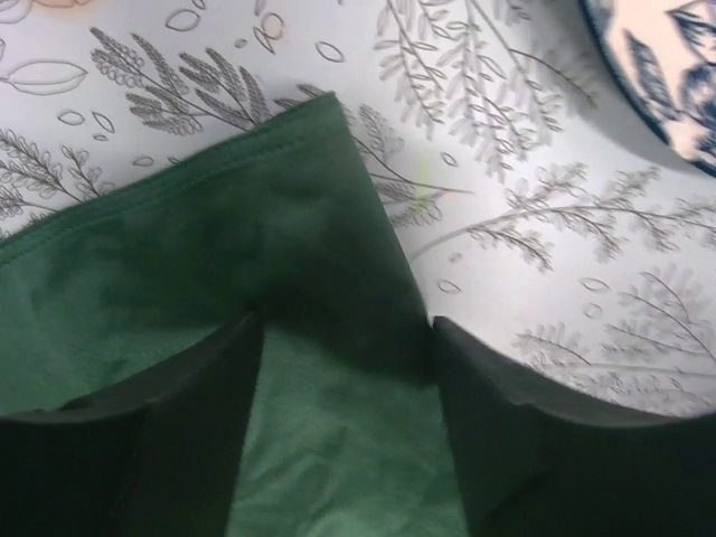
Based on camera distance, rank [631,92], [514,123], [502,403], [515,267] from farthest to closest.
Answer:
1. [515,267]
2. [514,123]
3. [631,92]
4. [502,403]

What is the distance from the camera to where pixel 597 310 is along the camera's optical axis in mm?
166

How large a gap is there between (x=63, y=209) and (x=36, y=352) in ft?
0.180

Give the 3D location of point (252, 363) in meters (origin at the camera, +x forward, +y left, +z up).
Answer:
(0.140, 0.031, -0.029)

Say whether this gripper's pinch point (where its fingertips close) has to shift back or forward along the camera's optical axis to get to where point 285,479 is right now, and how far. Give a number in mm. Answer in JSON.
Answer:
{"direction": "forward", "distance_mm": 37}

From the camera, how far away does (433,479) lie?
0.191 meters

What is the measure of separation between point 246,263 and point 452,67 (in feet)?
0.282

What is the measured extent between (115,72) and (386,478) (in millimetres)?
178

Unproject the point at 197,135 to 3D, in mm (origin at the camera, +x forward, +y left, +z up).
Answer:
(127, 44, 40)

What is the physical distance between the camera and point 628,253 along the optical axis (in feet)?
0.514

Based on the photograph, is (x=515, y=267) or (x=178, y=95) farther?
(x=515, y=267)

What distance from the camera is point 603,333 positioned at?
17.1 cm

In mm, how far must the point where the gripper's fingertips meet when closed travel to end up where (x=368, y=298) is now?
12

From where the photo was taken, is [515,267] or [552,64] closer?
[552,64]

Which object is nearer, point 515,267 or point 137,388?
point 137,388

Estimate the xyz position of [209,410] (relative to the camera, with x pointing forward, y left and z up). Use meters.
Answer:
(0.098, 0.031, -0.031)

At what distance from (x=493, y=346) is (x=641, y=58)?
103mm

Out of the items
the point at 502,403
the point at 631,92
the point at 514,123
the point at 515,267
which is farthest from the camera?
the point at 515,267

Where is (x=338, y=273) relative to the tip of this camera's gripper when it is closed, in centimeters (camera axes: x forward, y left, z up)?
(-0.4, 0.2, 1.8)

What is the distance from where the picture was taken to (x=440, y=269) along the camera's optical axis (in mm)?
153

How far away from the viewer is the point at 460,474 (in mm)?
114

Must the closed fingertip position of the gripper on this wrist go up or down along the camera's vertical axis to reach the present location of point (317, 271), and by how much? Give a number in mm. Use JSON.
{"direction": "up", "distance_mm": 18}

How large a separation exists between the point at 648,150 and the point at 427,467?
0.480 ft

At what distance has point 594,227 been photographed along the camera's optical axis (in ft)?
0.495

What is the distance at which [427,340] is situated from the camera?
0.160m

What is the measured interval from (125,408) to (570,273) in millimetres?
147

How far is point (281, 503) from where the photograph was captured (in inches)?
7.56
